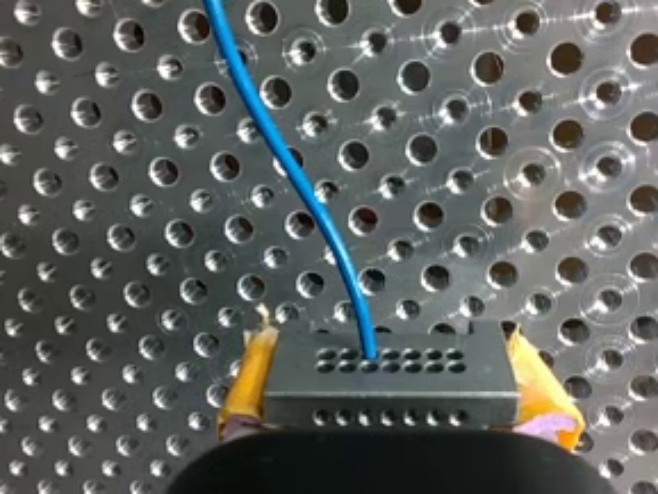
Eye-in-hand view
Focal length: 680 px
Question: What's the depth to the surface at (577,249) (cm)?
Answer: ~19.5 centimetres

Question: How far back from the lens is the surface at (383,319) (cm)?
Answer: ~21.7 centimetres

Question: i need the depth for the surface at (194,30)
Answer in cm.
Answer: ~20.0 centimetres

Question: What distance separates the surface at (556,185) from the camera (cm)?
Answer: ~19.0 centimetres

Question: If you stretched a string from the surface at (577,249) straight to the surface at (194,30), how long would it be (cm)?
Answer: ~12.6 centimetres

